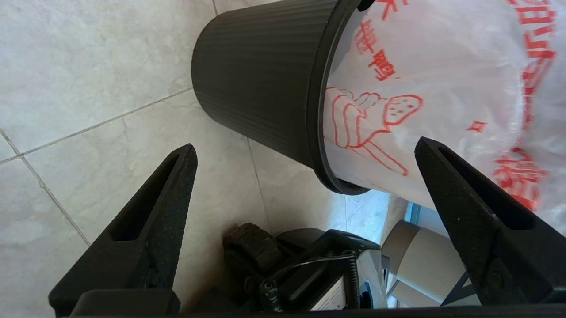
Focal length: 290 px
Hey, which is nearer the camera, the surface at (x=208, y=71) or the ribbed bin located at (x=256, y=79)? The ribbed bin located at (x=256, y=79)
